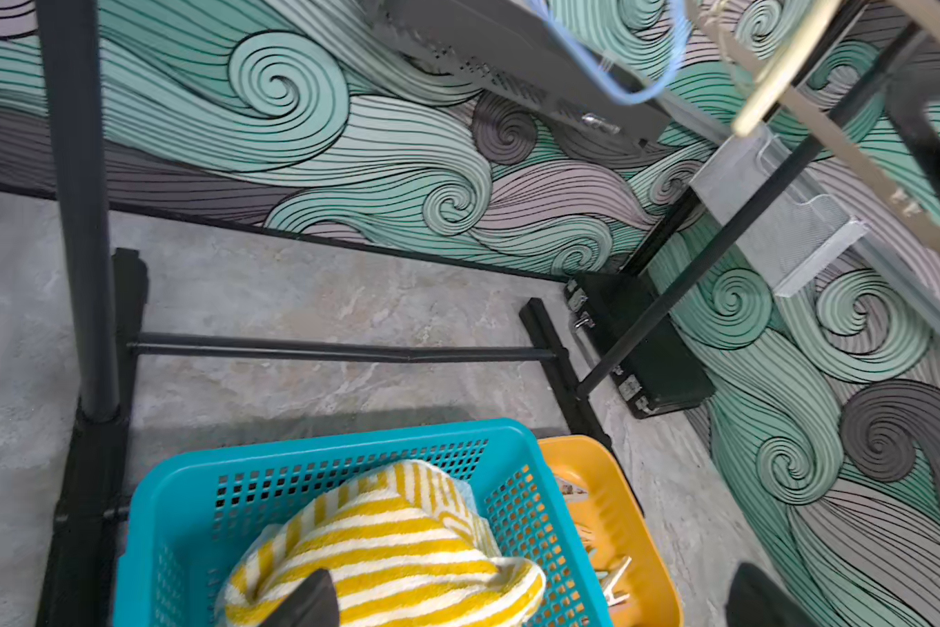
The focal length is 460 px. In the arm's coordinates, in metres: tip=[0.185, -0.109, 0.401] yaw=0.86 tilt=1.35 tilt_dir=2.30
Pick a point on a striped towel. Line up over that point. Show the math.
Striped towel: pixel (439, 603)
Where the gripper would land: below the picture
Offset right in the picture ≈ 0.063 m
Offset up in the picture ≈ 0.079 m
Picture right, in the arm's axes = (cos(yaw), sin(yaw)) = (cos(0.86), sin(0.86)) = (0.652, 0.758)
Picture up, in the arm's axes = (-sin(yaw), cos(yaw)) = (-0.758, 0.652)
Move = offset right × picture right + offset up × picture up = 0.063 × (0.652, 0.758) + 0.079 × (-0.758, 0.652) = (-0.019, 0.099) m
New position = tip + move = (0.185, -0.109) + (-0.019, 0.099) = (0.166, -0.010) m
Distance to move = √((-0.019)² + 0.099²) = 0.101 m
Already lined up (within 0.02 m)? 0.101 ≥ 0.02, so no
